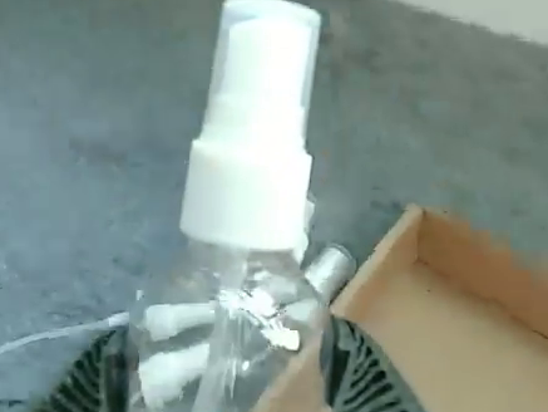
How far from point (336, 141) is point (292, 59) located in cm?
24.3

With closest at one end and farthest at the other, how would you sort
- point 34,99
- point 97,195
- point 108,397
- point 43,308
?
point 108,397, point 43,308, point 97,195, point 34,99

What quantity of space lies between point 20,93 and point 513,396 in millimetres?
334

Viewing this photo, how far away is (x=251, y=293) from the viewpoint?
99 millimetres

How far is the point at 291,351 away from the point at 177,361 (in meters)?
0.021

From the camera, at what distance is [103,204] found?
0.317 meters

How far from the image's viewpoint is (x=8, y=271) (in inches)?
11.63

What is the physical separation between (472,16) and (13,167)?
30.6cm

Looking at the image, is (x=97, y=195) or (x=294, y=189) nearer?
(x=294, y=189)

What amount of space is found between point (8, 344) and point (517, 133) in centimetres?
29.8

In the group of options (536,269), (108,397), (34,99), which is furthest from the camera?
(34,99)

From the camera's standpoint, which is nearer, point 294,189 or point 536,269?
point 294,189

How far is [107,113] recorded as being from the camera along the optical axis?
1.162 ft

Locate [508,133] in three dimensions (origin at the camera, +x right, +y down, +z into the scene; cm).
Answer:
(13.3, -4.1, 33.4)

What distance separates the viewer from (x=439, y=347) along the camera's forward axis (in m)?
0.266

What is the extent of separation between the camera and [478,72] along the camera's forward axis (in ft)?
1.186

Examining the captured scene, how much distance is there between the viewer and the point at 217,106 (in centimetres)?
9.9

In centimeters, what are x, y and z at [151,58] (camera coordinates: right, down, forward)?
(-8.2, -9.8, 37.9)

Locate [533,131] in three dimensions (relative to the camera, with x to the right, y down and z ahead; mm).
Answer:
(148, -42, 335)

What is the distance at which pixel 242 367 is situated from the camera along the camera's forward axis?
0.327ft

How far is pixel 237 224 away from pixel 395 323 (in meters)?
0.193

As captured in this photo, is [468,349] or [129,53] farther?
[129,53]

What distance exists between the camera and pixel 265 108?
9.7 cm
